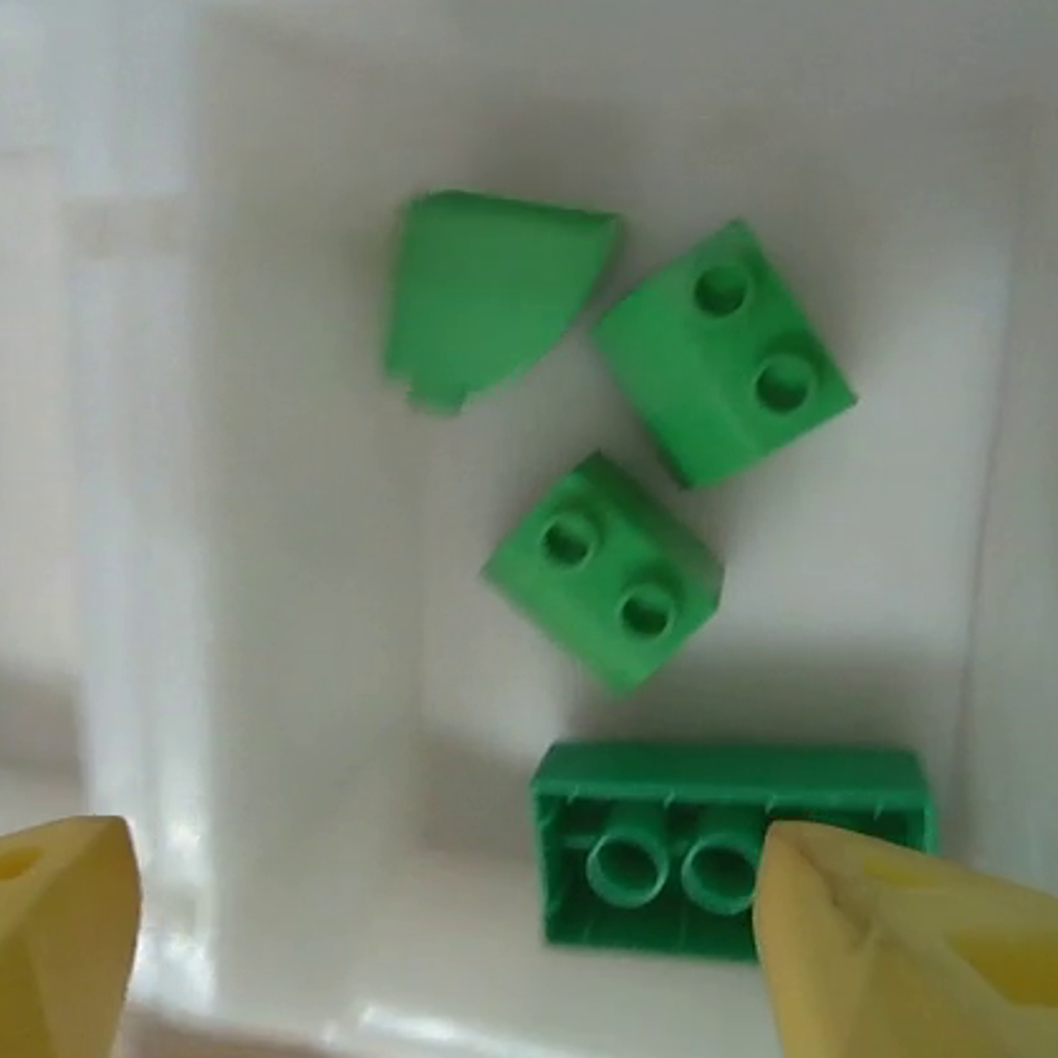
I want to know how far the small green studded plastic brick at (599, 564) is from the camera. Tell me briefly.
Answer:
Maybe 15.3 cm.
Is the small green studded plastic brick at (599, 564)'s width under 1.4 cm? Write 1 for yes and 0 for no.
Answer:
0
